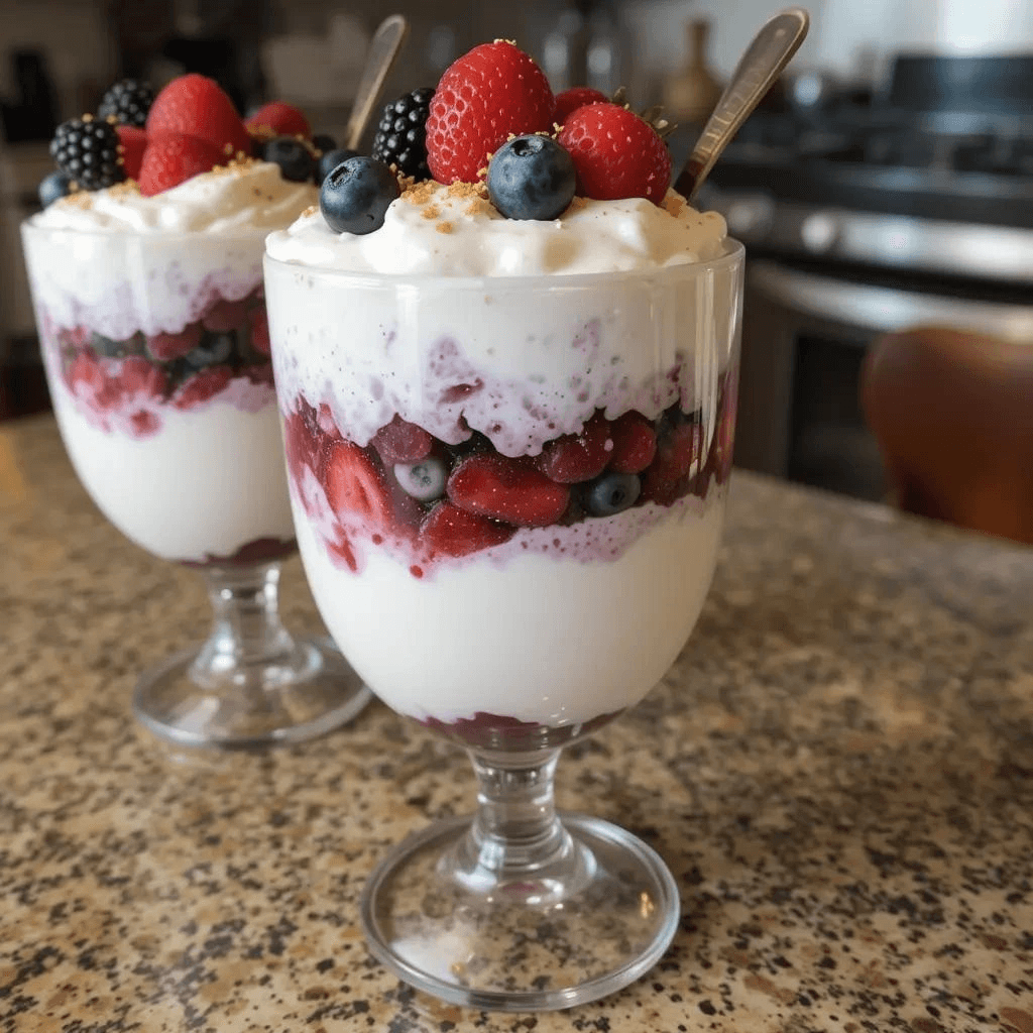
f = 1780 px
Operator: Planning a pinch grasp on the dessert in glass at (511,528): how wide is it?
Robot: 3.0 inches
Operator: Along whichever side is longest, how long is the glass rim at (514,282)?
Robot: 3.2 inches
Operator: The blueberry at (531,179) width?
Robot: 0.6 inches
